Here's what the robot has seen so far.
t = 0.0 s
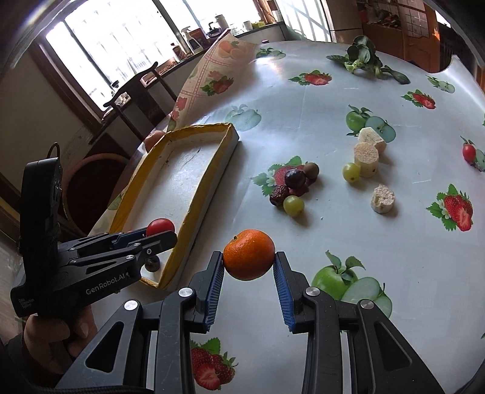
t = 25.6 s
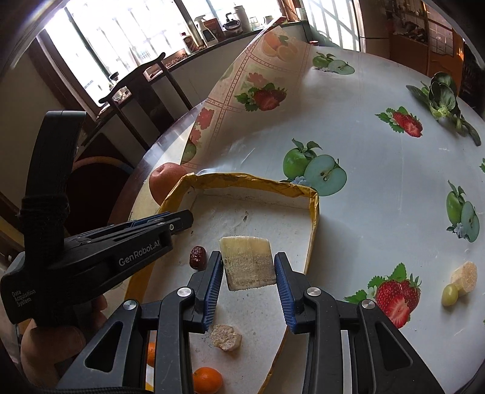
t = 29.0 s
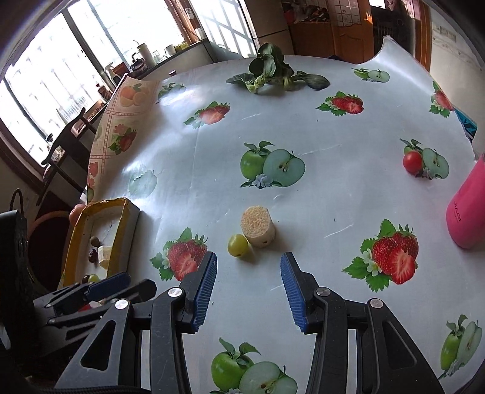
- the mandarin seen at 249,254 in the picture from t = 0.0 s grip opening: 4 centimetres
